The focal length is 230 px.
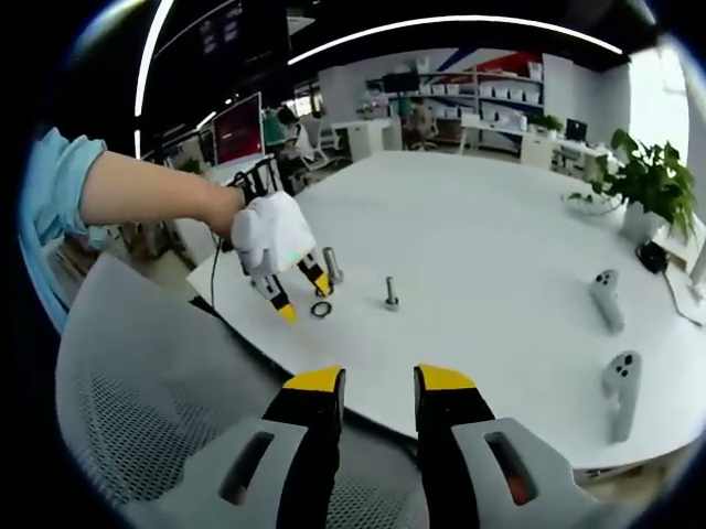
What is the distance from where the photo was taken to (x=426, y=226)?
1.727 feet

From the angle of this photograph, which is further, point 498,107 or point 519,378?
point 498,107

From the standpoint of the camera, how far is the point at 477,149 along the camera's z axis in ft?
14.565

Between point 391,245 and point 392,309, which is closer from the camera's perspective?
point 392,309

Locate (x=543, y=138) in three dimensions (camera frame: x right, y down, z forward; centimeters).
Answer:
(210.2, -153.1, 194.2)

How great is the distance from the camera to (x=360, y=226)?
1.849 ft

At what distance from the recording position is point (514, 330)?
0.281 metres

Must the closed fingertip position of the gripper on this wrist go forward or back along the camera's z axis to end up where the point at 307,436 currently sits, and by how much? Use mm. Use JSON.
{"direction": "back", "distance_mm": 74}

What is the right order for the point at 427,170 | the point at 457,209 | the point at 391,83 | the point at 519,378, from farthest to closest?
the point at 391,83 → the point at 427,170 → the point at 457,209 → the point at 519,378

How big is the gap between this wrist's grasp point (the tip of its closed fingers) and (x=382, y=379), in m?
0.162

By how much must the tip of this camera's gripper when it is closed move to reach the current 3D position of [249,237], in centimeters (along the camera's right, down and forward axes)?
(-11.3, -7.8, 4.9)

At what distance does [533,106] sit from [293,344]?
5.871 metres

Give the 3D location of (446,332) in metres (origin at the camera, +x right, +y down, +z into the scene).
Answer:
(0.106, 0.096, 0.304)

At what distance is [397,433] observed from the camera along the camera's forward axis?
20.6cm

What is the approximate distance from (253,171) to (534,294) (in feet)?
2.685

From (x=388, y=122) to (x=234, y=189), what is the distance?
13.899 feet

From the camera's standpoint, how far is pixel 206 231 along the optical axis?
1.721 m

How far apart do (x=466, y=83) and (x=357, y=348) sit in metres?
5.992

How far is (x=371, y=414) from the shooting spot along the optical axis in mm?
228

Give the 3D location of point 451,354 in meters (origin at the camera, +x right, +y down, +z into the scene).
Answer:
(0.106, 0.118, 0.275)

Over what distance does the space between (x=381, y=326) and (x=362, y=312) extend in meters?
0.042

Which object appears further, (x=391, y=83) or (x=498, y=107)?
(x=498, y=107)

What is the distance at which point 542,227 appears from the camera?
1.544ft

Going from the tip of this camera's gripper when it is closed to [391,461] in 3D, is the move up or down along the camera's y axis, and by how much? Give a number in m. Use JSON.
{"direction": "down", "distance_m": 0.155}

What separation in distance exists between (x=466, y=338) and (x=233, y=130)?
3.283ft

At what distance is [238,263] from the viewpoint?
20.22 inches

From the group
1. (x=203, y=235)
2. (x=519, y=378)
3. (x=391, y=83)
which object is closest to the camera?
(x=519, y=378)
